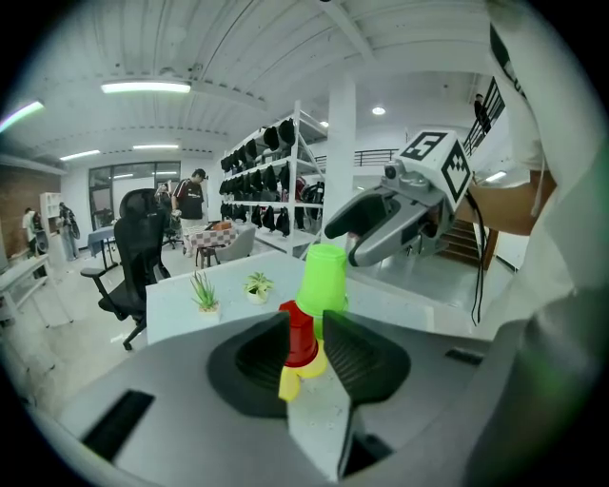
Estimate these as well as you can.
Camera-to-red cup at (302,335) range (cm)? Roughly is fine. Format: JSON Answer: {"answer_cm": 15}
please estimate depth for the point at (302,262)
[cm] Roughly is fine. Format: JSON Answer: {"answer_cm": 69}
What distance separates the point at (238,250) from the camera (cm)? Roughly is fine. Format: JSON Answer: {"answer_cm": 129}
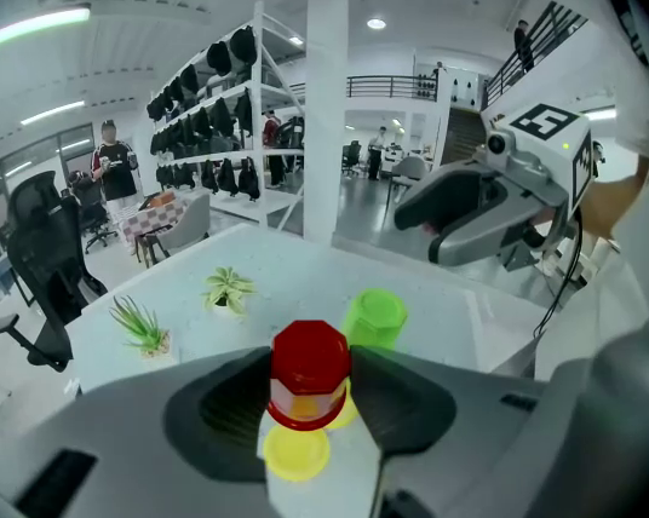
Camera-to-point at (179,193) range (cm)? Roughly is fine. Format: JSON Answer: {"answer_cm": 155}
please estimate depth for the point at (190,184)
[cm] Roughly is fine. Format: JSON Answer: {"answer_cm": 145}
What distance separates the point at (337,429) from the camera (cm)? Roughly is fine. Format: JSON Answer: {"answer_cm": 17}
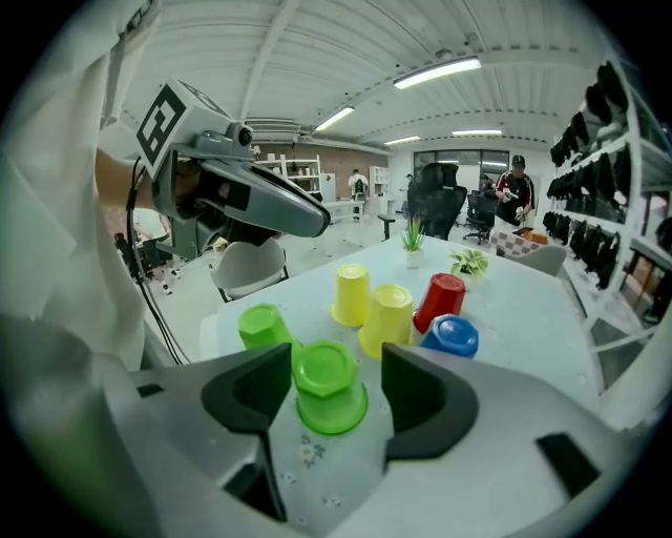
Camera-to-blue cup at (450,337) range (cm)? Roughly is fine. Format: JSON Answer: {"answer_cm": 11}
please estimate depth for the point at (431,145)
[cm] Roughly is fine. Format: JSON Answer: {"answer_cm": 402}
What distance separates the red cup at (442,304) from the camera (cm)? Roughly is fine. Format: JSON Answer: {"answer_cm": 18}
